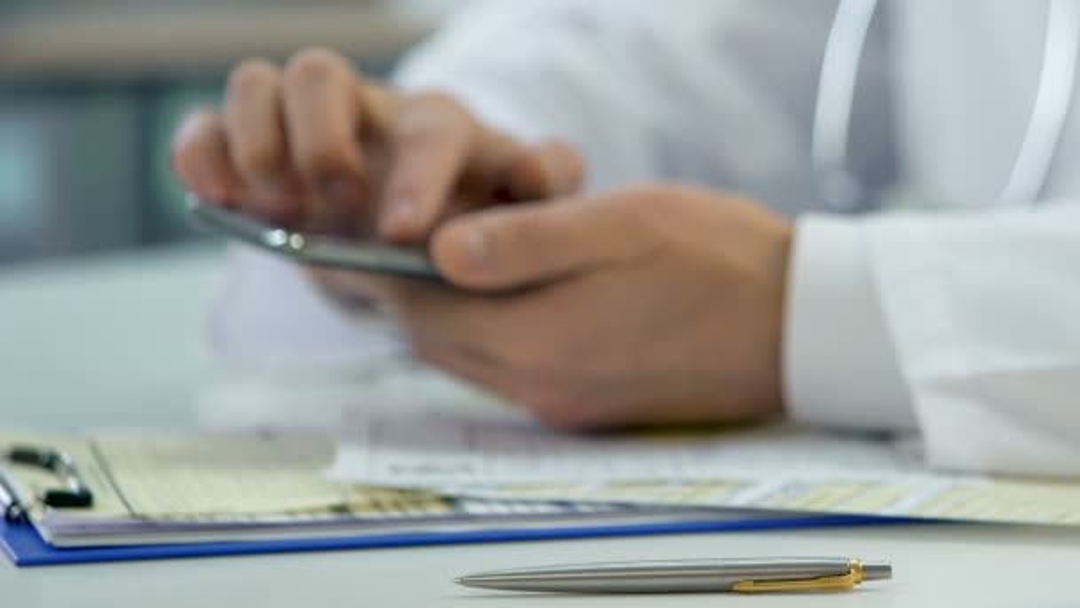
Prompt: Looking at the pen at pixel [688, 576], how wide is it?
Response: 0.008 m

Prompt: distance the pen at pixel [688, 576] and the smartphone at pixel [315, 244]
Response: 0.286 m

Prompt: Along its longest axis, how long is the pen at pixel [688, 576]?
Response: 0.128 m

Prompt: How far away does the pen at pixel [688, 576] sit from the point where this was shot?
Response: 0.699 m

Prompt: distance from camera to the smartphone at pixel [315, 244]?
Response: 0.930 m

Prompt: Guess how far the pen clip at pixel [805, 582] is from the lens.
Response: 0.705 m

